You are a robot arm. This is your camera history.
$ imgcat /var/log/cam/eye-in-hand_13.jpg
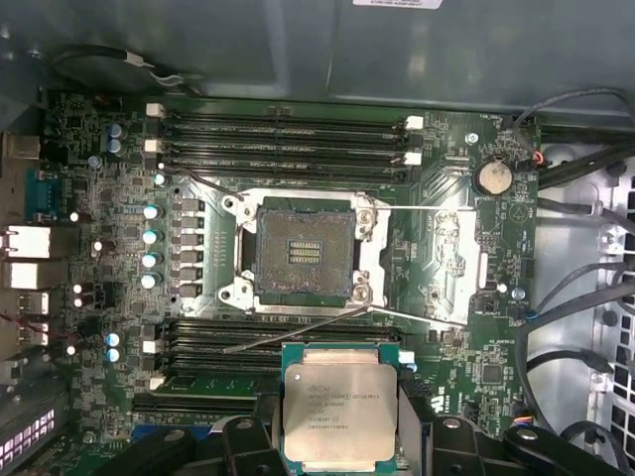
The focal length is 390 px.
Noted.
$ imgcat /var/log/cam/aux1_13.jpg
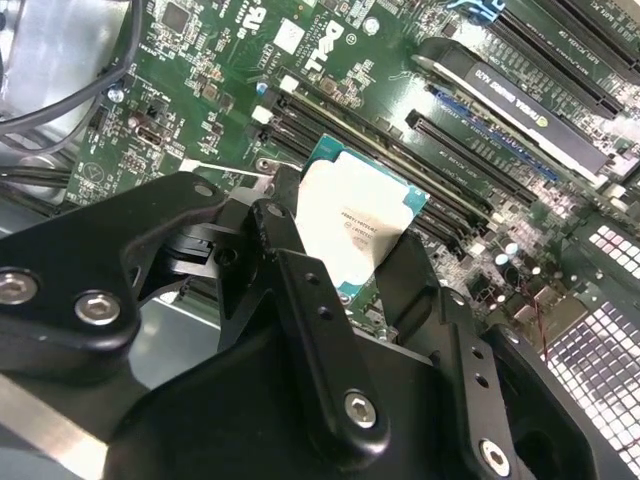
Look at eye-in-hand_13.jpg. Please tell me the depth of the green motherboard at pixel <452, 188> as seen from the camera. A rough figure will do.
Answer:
I'd estimate 244 mm.
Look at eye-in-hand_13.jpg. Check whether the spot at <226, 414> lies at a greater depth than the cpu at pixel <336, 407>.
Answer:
yes
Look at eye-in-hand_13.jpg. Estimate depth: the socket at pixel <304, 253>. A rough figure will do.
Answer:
Estimated at 240 mm.
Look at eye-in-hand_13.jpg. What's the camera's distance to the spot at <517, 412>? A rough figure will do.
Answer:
About 249 mm from the camera.
